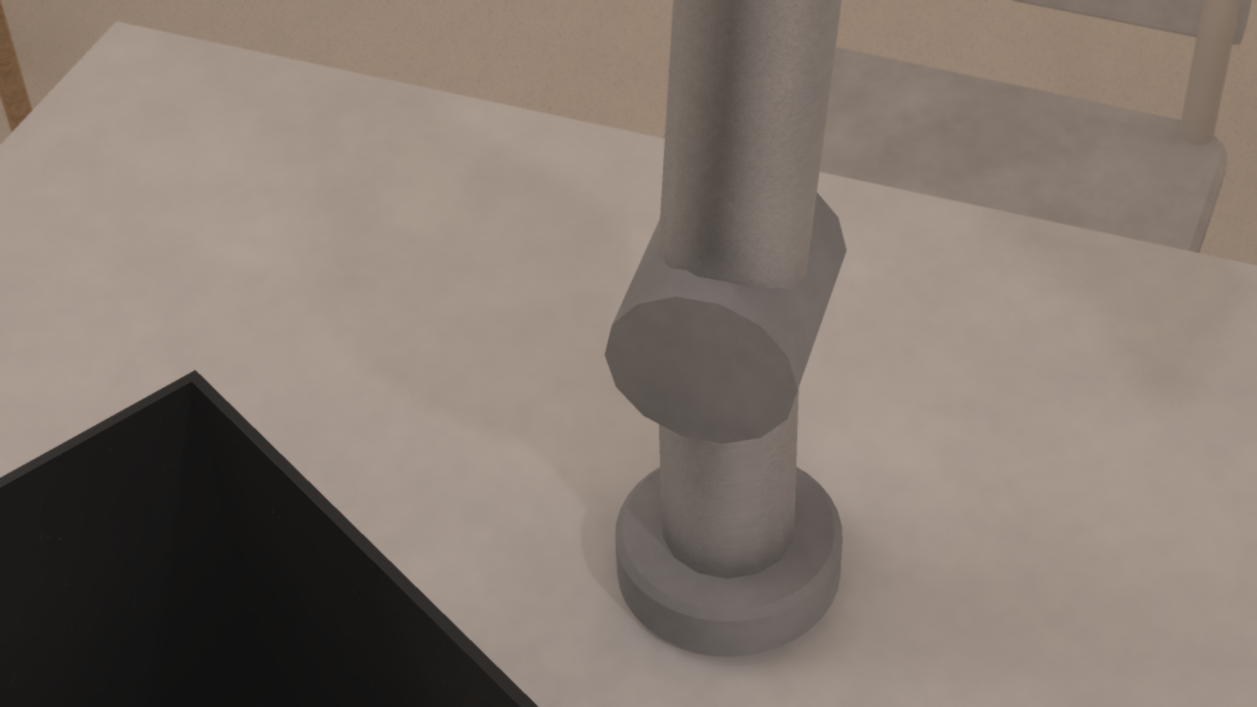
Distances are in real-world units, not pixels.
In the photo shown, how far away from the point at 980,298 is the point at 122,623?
21.30 inches

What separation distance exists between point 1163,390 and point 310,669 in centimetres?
50.5

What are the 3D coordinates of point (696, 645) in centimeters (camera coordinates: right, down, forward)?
(3.4, 14.4, 104.2)

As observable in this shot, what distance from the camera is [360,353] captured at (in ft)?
3.977

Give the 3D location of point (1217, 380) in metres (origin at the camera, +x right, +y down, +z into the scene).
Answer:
(0.327, 0.015, 1.174)

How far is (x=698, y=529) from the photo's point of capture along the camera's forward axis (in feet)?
3.345

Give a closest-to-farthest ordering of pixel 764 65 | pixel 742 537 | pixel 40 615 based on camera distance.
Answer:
pixel 764 65
pixel 40 615
pixel 742 537

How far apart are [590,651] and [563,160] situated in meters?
0.388

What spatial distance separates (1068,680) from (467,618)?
300mm

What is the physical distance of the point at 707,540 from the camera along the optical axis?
3.357ft

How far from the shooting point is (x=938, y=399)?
3.842 feet

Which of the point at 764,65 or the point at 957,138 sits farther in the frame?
the point at 957,138

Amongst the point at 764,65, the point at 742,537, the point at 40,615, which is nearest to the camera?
the point at 764,65

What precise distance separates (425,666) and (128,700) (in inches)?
8.30

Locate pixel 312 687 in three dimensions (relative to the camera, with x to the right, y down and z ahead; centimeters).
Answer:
(-14.4, 15.2, 96.5)

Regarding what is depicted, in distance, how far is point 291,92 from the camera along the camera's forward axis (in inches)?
54.82

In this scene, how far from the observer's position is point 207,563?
3.118 ft

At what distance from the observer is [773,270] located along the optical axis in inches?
35.50

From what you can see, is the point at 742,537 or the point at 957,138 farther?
the point at 957,138

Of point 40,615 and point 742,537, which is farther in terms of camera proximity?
point 742,537

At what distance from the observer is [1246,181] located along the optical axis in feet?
7.839

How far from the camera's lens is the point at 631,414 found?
1.170 metres

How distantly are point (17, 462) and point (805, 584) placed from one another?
443 millimetres
